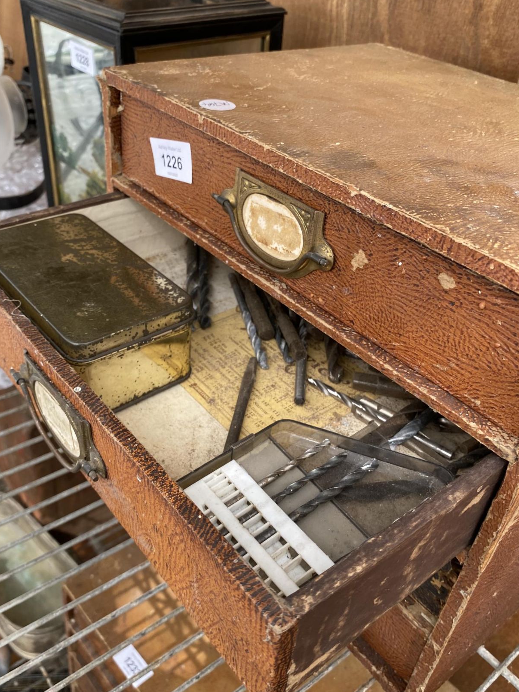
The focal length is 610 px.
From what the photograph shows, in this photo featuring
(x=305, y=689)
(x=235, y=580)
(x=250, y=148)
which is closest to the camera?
(x=235, y=580)

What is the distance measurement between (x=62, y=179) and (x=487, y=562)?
1006 mm

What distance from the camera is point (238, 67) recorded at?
70 cm

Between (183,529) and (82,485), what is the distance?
0.43 m

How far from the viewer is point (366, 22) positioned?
3.08ft

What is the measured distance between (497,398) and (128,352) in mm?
372

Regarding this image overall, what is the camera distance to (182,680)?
2.73 feet

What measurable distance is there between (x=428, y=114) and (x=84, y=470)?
1.56ft

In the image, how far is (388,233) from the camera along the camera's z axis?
0.45 meters

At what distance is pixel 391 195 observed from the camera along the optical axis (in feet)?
1.42

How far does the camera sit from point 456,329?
0.43 meters

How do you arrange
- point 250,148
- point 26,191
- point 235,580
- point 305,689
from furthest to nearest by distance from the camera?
point 26,191
point 305,689
point 250,148
point 235,580

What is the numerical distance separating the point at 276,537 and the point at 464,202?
0.97 ft

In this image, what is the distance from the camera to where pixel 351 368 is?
0.73m

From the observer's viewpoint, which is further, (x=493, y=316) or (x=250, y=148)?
(x=250, y=148)

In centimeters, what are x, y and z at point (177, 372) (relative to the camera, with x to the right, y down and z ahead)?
(-9, 3, 71)

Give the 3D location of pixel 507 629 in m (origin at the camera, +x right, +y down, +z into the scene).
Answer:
(0.37, 0.42, 0.91)

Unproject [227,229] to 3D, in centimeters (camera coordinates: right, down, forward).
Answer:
(-3, -12, 62)

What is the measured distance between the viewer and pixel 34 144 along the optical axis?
1.60 m

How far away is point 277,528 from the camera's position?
506 millimetres

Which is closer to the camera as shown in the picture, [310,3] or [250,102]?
[250,102]

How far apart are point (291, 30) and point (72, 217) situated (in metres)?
0.57

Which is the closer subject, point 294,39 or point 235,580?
point 235,580
